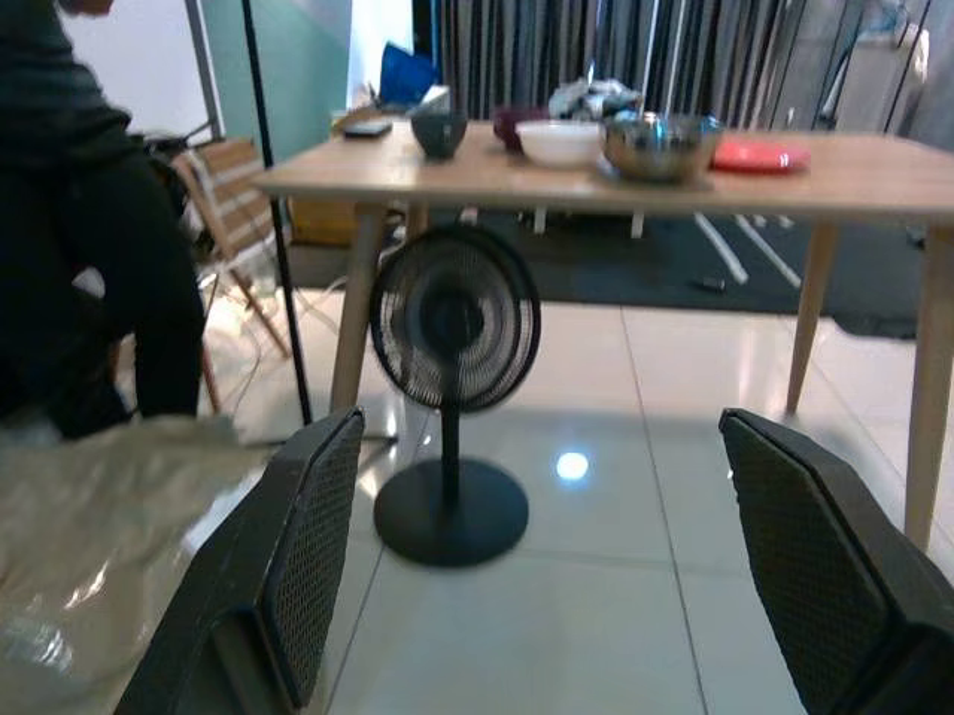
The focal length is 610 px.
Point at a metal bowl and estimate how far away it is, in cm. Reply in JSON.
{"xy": [650, 148], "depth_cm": 77.8}
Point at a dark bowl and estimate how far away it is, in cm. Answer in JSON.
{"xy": [438, 130], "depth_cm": 88.7}
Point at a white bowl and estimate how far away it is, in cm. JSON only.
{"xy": [561, 145], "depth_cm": 88.8}
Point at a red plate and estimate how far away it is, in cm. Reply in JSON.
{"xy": [756, 157], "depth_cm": 91.8}
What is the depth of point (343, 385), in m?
0.972
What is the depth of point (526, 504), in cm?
117.3
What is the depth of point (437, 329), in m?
0.960
